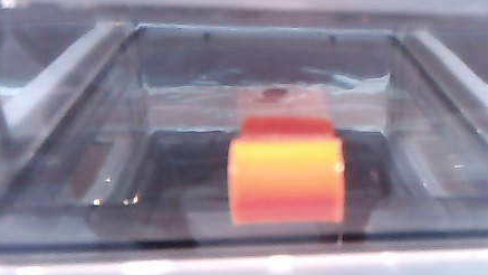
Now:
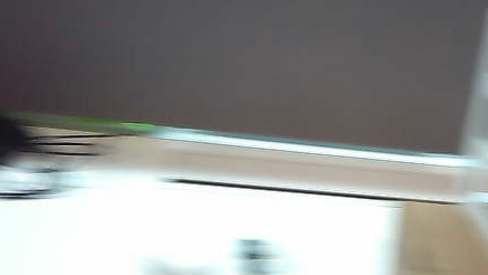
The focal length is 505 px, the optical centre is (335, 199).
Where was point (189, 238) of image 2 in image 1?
out of view
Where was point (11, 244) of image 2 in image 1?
out of view
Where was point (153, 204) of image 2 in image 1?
out of view
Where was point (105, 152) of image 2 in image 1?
out of view
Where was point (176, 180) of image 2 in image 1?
out of view
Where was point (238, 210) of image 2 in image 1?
out of view
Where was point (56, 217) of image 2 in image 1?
out of view
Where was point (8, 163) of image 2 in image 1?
out of view
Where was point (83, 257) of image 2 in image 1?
out of view
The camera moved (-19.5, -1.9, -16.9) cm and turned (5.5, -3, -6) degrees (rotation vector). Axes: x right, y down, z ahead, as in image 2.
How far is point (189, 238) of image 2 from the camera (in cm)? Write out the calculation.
In image 1: out of view, so can't triangulate
Estimated depth ≈ 51.4 cm
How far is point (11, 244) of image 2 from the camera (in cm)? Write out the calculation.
In image 1: out of view, so can't triangulate
Estimated depth ≈ 47.1 cm
